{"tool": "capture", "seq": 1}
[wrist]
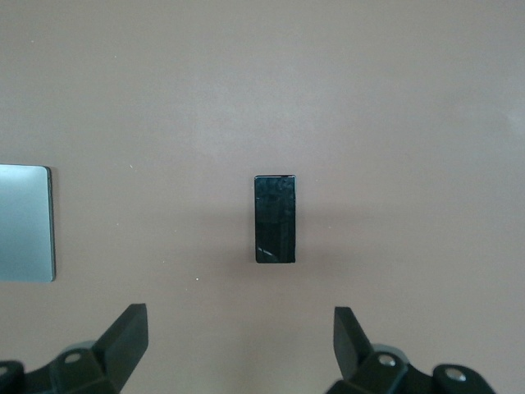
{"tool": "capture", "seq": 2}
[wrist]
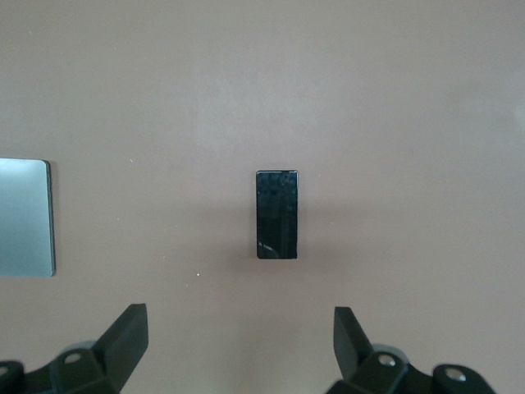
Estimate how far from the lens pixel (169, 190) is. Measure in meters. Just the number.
0.558
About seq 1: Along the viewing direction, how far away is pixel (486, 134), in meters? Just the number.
0.549
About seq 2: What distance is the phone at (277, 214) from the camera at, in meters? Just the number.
0.554
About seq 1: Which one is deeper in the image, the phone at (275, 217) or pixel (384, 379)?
phone at (275, 217)
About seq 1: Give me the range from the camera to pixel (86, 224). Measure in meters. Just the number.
0.572
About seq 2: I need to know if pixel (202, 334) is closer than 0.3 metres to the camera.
No.
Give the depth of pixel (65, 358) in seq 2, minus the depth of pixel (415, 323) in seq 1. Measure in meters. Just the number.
-0.481
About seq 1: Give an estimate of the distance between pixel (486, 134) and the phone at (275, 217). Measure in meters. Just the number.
0.397
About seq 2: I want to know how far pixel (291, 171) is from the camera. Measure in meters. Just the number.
0.545
